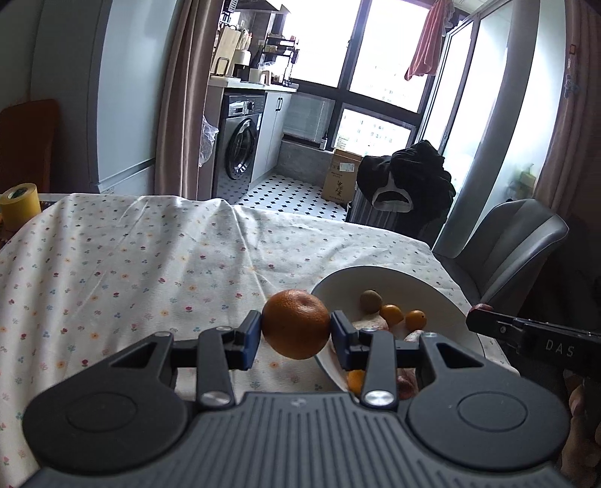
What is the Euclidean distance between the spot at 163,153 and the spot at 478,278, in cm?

144.4 cm

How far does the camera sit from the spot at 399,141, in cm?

252.7 cm

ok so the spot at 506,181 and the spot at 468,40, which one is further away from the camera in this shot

the spot at 468,40

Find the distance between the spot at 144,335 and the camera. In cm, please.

22.2 cm

